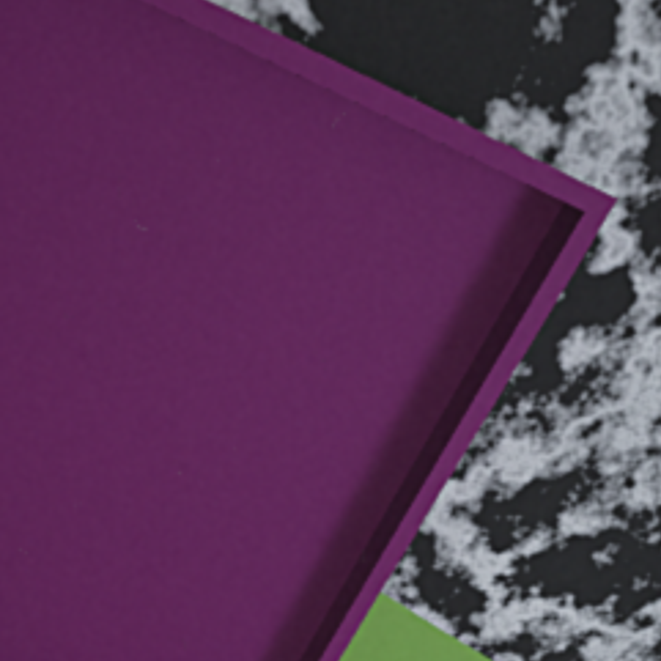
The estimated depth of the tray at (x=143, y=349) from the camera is 184 millimeters.
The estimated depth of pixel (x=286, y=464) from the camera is 198 millimeters.
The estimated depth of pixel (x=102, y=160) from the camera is 170 millimeters.
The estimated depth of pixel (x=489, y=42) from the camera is 176 millimeters.
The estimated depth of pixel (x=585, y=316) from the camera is 199 millimeters.
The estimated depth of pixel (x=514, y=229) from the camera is 186 millimeters.
